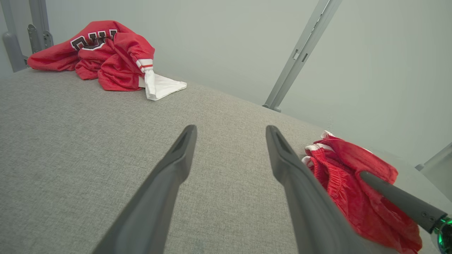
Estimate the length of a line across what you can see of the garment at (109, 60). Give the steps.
Physical span: about 11.9 cm
Endpoints: (102, 87), (121, 24)
Span in the image = sqrt((121 - 102)^2 + (87 - 24)^2) = 66 px
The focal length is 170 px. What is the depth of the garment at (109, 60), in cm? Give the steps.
Depth = focal length * physical span / span in the image = 170 * 11.9 / 66 = 30.7 cm
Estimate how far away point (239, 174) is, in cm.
24.0
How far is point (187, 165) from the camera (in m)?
0.084
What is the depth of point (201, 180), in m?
0.214
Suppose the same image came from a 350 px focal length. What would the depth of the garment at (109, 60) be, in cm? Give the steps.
Depth = focal length * physical span / span in the image = 350 * 11.9 / 66 = 63.1 cm
